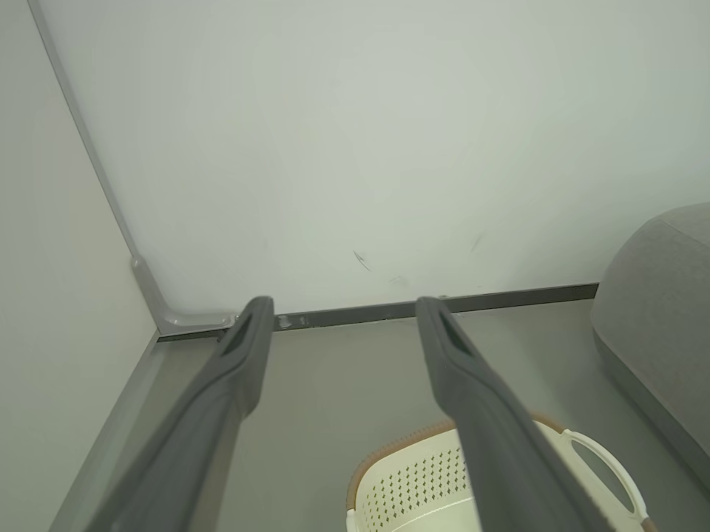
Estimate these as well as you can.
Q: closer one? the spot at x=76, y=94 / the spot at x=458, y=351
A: spot at x=458, y=351
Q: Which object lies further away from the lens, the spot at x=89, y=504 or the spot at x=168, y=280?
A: spot at x=168, y=280
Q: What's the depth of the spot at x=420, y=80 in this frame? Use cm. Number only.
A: 65.8
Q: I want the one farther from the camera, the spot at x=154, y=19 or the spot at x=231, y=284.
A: spot at x=231, y=284
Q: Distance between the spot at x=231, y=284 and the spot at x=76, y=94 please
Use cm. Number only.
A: 48.5
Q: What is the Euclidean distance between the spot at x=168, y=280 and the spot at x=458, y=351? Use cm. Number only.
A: 90.5
